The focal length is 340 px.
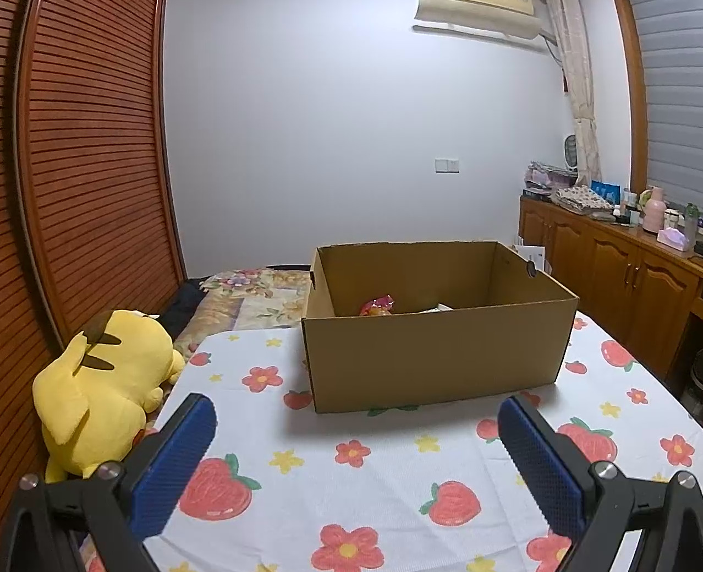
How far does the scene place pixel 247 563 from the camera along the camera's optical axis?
0.186m

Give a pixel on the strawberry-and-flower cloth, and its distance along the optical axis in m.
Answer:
(361, 496), 0.252 m

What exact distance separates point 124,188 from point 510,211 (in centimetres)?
233.3

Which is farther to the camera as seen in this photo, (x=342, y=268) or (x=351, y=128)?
(x=351, y=128)

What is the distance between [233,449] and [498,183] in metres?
2.348

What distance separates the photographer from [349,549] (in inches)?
7.99

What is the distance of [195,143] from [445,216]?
1.750 meters

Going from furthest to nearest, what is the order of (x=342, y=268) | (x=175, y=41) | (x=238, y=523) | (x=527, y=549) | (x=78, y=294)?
(x=175, y=41) → (x=78, y=294) → (x=342, y=268) → (x=238, y=523) → (x=527, y=549)

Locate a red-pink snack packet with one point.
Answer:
(375, 306)

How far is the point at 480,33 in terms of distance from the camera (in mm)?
1707

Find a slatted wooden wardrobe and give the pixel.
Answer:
[58,166]

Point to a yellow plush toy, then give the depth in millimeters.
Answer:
[107,403], 483 millimeters

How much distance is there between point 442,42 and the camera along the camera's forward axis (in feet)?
5.706

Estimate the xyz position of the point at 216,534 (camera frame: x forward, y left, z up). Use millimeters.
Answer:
(208, 114, -204)

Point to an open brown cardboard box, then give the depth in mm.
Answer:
[432, 353], 327 mm

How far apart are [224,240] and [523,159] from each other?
7.140 ft

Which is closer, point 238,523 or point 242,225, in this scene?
point 238,523

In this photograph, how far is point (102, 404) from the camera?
475mm

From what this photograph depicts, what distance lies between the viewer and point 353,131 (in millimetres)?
1965

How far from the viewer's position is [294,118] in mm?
1900

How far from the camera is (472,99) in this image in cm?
190.6

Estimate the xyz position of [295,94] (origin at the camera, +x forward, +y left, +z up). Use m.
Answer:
(1.838, 0.352, 1.189)
